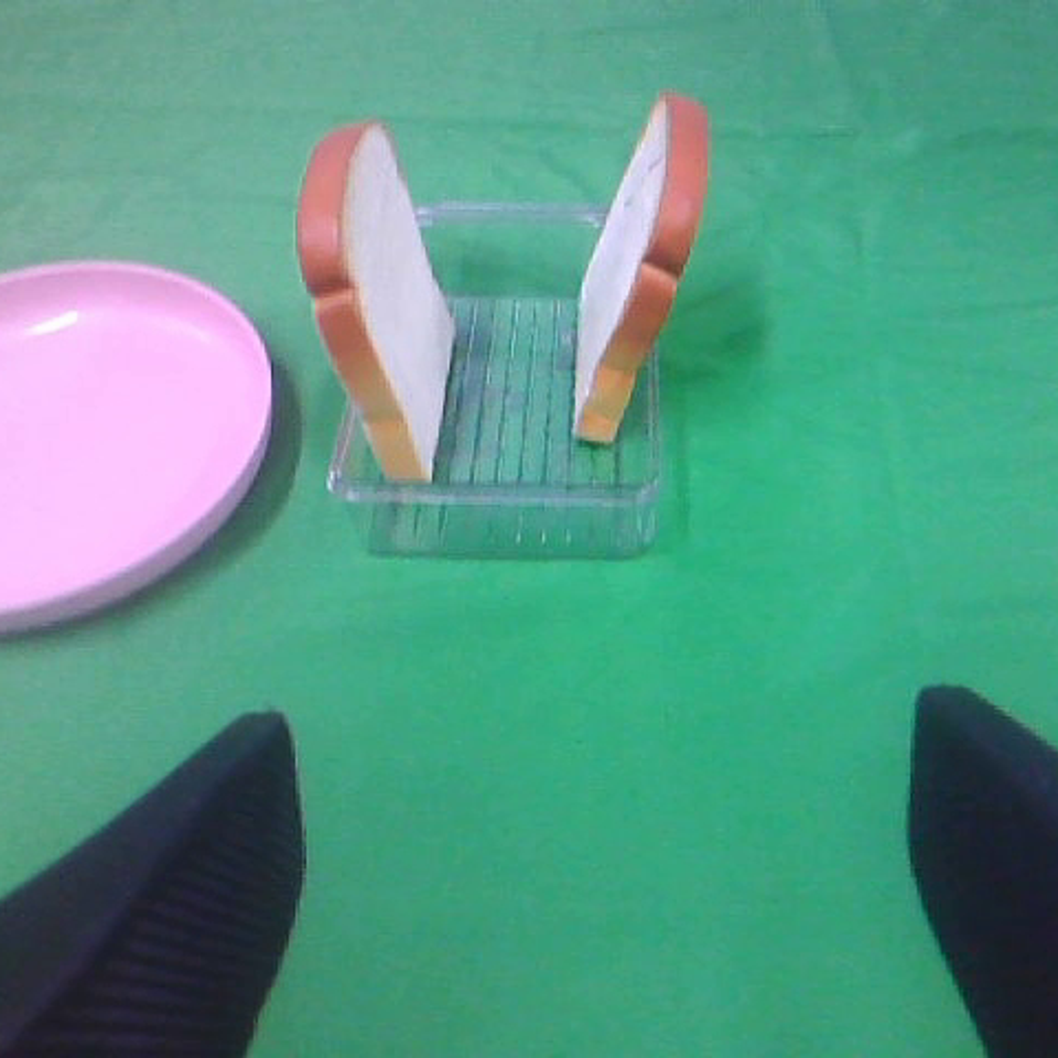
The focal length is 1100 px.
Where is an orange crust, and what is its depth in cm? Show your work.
Pixel: (688, 126)
Edge pixels: (608, 442), (693, 100)
Apparent span = sqrt((693 - 608)^2 + (442 - 100)^2) = 352 px
Real span ≈ 15.1 cm
Depth = focal length * real span / apparent span = 1100 * 15.1 / 352 = 47.2 cm
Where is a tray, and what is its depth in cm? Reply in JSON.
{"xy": [516, 490], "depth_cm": 43.6}
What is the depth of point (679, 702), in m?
0.421
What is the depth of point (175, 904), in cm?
8.7
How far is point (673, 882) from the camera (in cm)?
37.5
